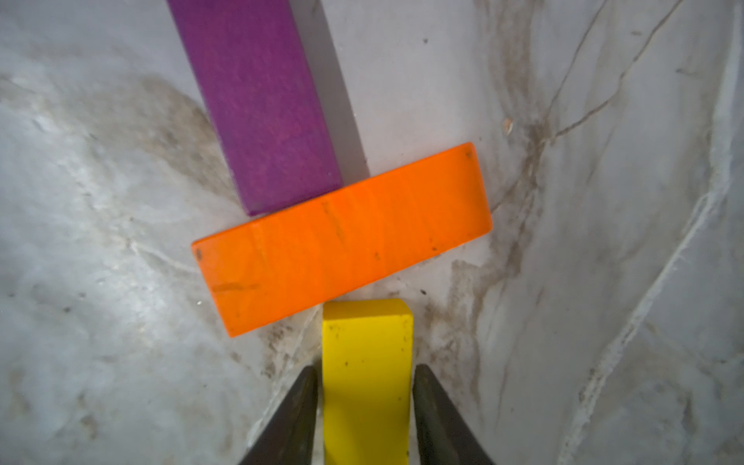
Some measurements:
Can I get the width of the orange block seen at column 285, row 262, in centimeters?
Just about 2.8 centimeters.

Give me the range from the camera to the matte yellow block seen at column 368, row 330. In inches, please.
About 3.2 inches.

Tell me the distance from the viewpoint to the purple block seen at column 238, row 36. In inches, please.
Somewhere near 2.6 inches.

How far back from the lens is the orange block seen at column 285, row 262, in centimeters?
Maybe 7.6 centimeters.

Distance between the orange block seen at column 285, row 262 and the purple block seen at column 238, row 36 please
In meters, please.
It's about 0.057 meters.

